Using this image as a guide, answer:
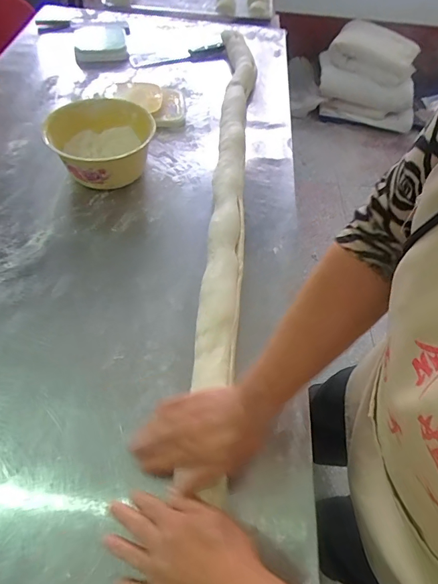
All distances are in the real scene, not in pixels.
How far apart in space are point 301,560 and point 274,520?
47 mm

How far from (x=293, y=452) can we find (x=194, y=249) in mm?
370

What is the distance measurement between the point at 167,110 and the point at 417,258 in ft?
2.733

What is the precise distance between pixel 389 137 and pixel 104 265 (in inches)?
85.81

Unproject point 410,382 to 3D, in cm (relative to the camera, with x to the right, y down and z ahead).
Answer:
(11.7, 5.5, 23.5)

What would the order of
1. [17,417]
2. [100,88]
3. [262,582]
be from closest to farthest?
[262,582] < [17,417] < [100,88]

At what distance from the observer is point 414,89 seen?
7.413 feet

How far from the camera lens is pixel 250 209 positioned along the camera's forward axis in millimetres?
759

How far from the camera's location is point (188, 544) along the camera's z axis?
36.9cm

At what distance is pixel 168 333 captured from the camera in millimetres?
583

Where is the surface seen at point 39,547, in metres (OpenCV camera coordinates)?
(-0.198, 0.282, 0.425)

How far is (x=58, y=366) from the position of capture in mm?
543

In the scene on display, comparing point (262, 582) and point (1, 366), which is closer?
point (262, 582)

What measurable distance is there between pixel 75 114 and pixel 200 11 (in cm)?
89.9

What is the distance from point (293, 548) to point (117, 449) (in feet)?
0.778

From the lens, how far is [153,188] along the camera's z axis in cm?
77.7

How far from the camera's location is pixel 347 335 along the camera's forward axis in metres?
0.393

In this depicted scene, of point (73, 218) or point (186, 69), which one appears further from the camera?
point (186, 69)

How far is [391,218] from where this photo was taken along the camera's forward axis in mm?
318

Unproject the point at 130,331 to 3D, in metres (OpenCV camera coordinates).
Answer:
(-0.134, 0.060, 0.585)

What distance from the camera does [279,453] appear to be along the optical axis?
49.6 cm

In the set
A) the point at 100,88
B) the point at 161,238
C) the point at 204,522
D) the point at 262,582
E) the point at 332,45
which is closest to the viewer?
the point at 262,582

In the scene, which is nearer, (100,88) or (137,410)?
(137,410)
